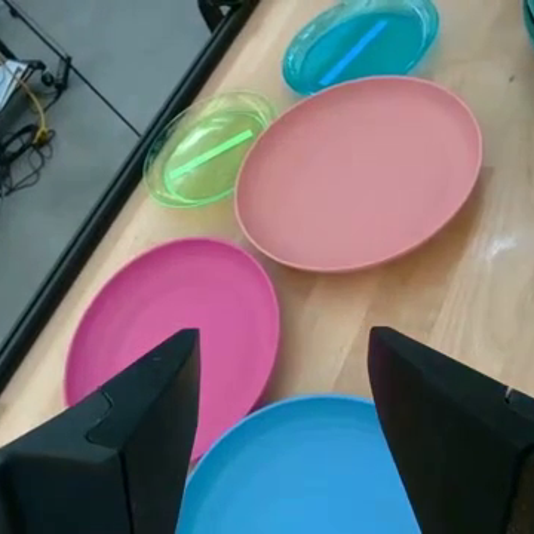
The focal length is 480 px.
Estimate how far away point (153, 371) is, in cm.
8.1
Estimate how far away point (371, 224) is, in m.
0.38
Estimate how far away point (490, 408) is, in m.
0.07
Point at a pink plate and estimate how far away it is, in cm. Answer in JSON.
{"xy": [359, 171], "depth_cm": 41.1}
